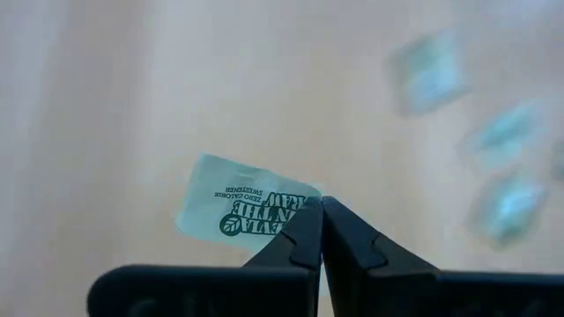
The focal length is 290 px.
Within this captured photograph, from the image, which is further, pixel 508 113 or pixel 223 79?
pixel 508 113

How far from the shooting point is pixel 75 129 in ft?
0.495

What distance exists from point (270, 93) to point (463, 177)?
0.157 meters

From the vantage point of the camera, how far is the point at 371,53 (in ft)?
0.679

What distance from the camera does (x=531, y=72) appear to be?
9.76 inches

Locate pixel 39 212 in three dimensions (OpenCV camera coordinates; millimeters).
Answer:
(-123, 26, 141)

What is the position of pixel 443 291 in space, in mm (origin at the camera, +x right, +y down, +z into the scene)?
(19, 16, 34)

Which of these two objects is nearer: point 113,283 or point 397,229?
point 113,283

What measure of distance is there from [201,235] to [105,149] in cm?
7.0

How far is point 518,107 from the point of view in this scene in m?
0.238

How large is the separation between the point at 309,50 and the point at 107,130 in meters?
0.134

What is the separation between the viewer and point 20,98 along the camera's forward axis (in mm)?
146

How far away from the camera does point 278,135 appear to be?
0.180 meters

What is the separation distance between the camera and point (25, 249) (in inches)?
5.42

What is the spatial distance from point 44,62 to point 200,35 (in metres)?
0.084

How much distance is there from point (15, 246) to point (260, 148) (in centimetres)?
13.1

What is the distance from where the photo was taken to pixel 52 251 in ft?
0.461

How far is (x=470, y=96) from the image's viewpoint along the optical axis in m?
0.226

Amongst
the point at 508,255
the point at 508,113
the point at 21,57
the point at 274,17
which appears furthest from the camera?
the point at 508,113

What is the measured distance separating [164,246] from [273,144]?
0.278 feet

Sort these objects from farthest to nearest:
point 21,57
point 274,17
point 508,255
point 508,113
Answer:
point 508,113 → point 508,255 → point 274,17 → point 21,57

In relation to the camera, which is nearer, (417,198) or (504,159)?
(417,198)

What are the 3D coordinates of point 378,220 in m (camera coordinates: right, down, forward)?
(0.062, 0.039, 0.190)
